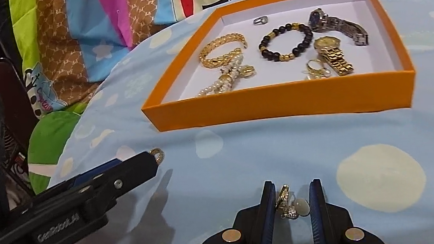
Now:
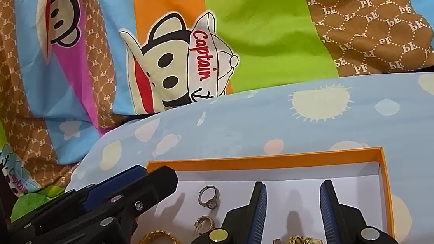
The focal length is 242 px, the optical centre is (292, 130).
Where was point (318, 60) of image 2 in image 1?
out of view
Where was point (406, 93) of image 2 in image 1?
out of view
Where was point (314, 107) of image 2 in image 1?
out of view
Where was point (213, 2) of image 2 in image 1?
out of view
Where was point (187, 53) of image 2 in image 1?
out of view
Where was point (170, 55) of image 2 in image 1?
out of view
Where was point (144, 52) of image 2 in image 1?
out of view
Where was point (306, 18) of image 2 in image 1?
out of view
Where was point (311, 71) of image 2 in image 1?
out of view
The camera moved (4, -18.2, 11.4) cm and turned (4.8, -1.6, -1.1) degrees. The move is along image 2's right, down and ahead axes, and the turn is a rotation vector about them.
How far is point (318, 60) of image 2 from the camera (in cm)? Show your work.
Match in image 1: out of view, so can't triangulate
Estimated depth ≈ 31.6 cm
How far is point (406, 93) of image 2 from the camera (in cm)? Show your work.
Match in image 1: out of view, so can't triangulate
Estimated depth ≈ 23.1 cm
